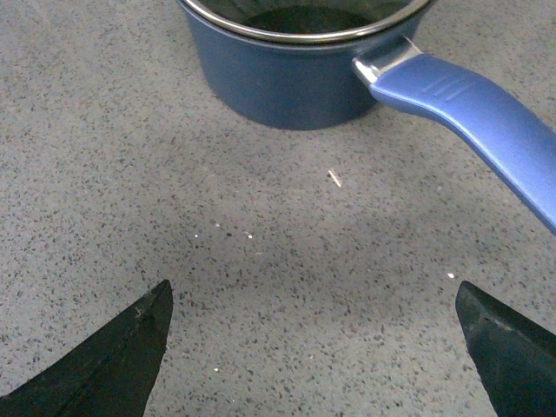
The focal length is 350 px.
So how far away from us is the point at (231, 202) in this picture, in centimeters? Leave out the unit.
23.4
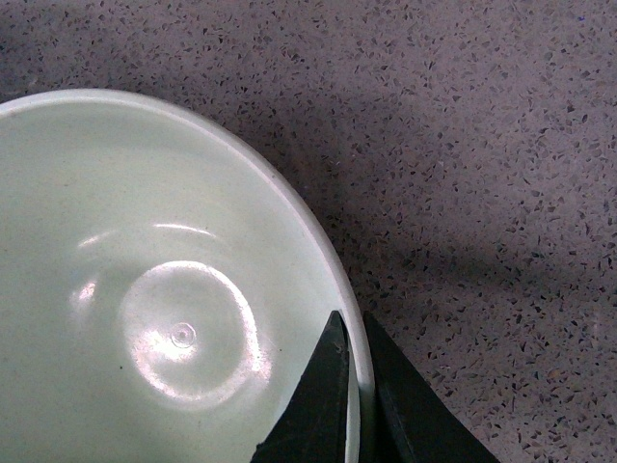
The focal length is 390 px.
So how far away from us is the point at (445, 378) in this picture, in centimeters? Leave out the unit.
13.1
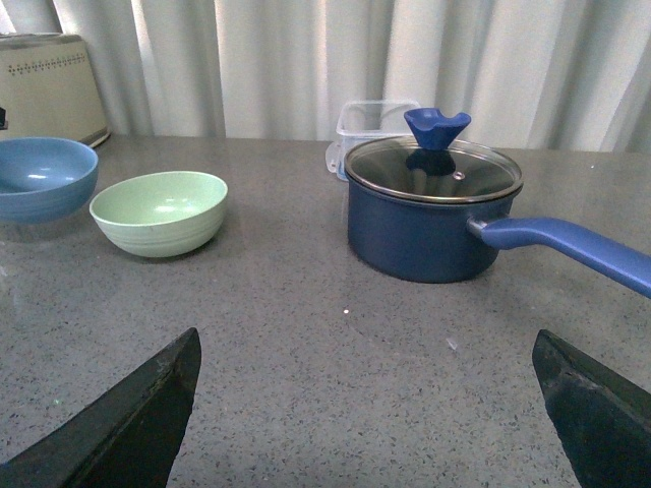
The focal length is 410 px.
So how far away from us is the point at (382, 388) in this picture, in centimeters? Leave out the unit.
27.4
